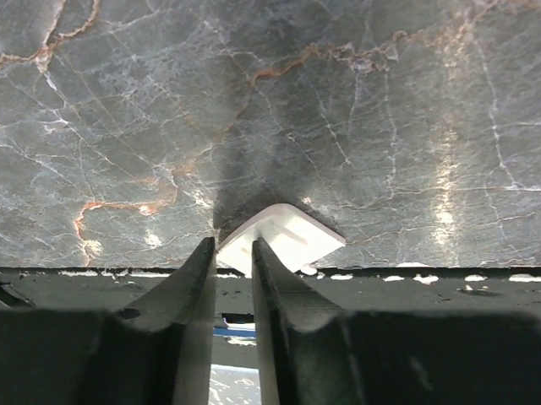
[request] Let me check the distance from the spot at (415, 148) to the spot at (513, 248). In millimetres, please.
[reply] 58 mm.
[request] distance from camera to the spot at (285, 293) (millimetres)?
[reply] 89 mm.
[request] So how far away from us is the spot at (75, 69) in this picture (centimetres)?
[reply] 10.3 cm.
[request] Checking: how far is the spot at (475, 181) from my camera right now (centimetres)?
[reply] 11.3 cm.
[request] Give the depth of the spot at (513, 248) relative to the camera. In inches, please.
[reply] 5.2 in.
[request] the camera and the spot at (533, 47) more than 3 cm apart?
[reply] Yes.
